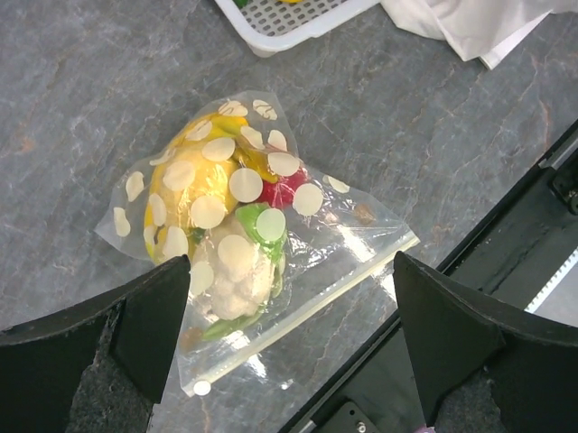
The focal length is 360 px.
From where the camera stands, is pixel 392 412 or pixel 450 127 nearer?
pixel 392 412

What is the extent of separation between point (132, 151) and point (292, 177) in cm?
20.9

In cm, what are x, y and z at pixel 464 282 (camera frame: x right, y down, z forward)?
(23.0, 8.8, 47.5)

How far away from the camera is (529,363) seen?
63mm

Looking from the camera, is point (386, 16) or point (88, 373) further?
point (386, 16)

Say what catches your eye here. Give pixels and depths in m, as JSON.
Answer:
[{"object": "zipper", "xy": [307, 311], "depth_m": 0.333}]

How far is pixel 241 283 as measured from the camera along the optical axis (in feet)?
1.053

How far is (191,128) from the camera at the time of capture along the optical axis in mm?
345

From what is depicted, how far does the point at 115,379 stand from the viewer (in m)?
0.088

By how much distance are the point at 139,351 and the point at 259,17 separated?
0.441 m

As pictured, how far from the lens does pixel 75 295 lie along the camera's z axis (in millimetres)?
386

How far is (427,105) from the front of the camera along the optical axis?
0.479m

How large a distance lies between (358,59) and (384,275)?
0.284 meters

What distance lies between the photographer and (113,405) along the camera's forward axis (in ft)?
0.285

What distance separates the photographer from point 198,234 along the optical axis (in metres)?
0.304

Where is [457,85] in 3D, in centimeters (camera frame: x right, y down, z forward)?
(22.8, -18.5, 49.0)

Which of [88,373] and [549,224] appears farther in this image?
[549,224]

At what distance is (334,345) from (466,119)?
13.96 inches
